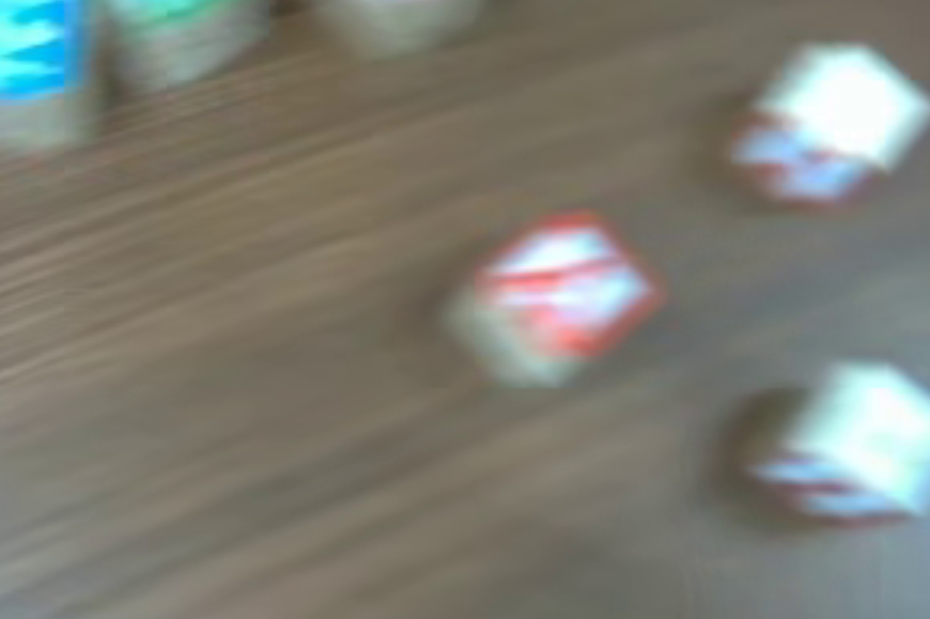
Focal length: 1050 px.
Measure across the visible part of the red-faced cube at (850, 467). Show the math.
Actual size ~ 4.5 cm
Edge pixels: (812, 515), (917, 386)
Apparent size = sqrt((917 - 812)**2 + (515 - 386)**2) = 166 px
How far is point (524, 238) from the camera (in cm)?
29.0
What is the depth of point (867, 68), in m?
0.290
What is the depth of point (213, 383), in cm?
26.3
